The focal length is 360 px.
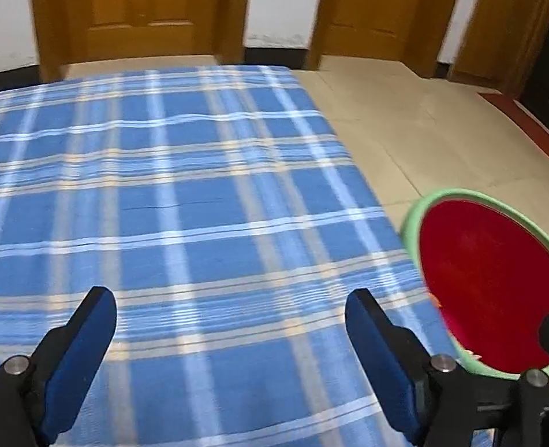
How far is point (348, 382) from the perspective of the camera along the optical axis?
20.3 cm

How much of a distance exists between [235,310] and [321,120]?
0.243m

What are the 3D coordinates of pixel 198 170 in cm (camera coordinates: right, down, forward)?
(-6.5, -4.5, 30.0)

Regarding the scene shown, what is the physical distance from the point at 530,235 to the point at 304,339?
340mm

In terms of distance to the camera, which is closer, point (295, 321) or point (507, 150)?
point (295, 321)

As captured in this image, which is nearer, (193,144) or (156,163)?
(156,163)

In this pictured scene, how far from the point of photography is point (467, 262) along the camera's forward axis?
44.0 centimetres

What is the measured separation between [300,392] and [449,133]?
174.0cm

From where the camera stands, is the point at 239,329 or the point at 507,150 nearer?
the point at 239,329

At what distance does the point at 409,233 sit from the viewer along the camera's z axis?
316 mm

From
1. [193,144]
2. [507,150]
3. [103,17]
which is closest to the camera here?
[193,144]

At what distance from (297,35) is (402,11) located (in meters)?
0.867

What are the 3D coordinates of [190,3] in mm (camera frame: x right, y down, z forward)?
(-387, -1071, 1462)

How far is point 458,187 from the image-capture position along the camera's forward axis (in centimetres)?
130.5

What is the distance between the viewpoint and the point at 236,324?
0.217 m

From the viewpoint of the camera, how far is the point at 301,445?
0.173m

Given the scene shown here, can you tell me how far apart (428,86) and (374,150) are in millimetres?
993

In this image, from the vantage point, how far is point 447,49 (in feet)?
6.361

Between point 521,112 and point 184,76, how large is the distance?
8.916 feet

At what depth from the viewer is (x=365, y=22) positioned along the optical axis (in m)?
1.848

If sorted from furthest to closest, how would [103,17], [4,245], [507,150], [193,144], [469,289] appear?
[507,150] > [103,17] > [469,289] > [193,144] > [4,245]

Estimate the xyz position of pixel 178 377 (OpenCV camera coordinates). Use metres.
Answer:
(-0.054, 0.090, 0.187)

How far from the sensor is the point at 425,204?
0.342 meters
